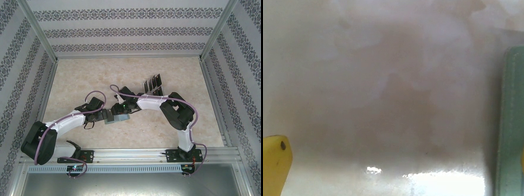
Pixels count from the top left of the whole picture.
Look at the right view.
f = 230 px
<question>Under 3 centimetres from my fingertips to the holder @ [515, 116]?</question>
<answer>No</answer>
